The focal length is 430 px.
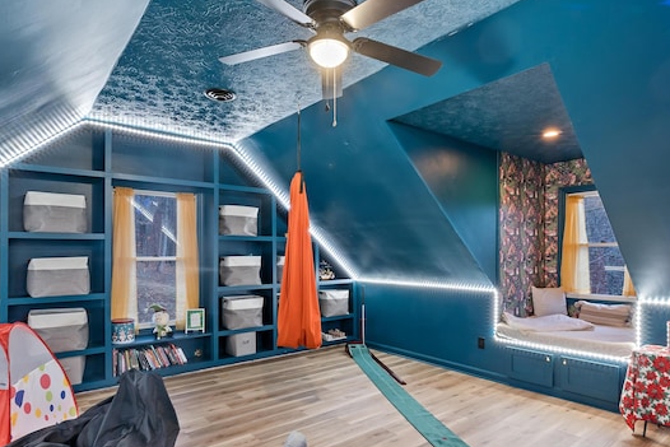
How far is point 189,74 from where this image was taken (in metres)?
3.09

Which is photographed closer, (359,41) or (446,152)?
(359,41)

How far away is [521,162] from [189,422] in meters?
4.32

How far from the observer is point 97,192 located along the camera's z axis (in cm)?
429

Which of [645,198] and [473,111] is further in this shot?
[473,111]

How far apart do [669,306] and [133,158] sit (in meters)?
5.08

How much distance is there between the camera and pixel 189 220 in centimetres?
486

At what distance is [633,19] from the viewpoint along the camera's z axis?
6.91 feet

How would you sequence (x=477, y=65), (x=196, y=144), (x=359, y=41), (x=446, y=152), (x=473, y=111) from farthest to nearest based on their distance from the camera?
1. (x=196, y=144)
2. (x=446, y=152)
3. (x=473, y=111)
4. (x=477, y=65)
5. (x=359, y=41)

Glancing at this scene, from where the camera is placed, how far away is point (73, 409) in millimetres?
3119

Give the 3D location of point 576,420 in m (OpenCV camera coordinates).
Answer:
(1.86, 1.52, 3.27)

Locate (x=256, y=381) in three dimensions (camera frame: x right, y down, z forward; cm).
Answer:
(-78, 158, 426)

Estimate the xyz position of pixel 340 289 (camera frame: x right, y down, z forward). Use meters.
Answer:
(0.08, 0.93, 6.00)

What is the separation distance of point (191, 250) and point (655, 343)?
14.6ft

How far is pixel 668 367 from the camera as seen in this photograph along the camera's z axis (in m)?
2.91

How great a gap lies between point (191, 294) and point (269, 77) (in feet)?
8.96

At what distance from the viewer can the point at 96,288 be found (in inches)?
167

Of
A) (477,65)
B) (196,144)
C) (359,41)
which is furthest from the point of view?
(196,144)

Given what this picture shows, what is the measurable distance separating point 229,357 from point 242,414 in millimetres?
1446

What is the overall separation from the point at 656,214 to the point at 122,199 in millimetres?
4647

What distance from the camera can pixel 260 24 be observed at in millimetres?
2452

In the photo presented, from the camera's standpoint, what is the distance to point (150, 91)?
11.2ft

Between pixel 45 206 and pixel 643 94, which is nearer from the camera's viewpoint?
pixel 643 94
